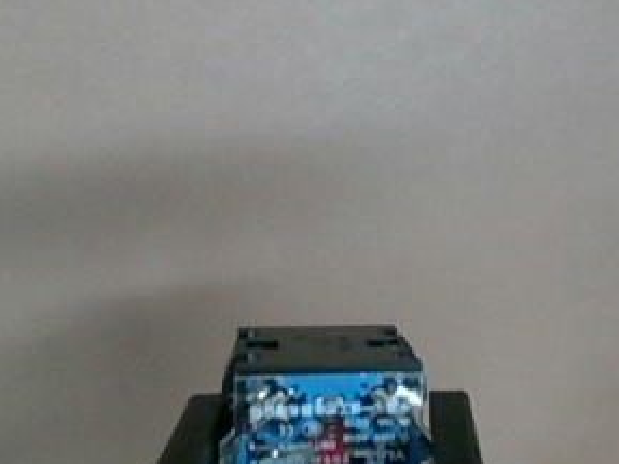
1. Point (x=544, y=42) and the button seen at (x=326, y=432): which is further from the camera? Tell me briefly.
Point (x=544, y=42) lies farther out.
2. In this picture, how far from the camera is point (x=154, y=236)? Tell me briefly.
About 313mm from the camera.
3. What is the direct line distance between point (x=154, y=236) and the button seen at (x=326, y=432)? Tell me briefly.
Just about 177mm.
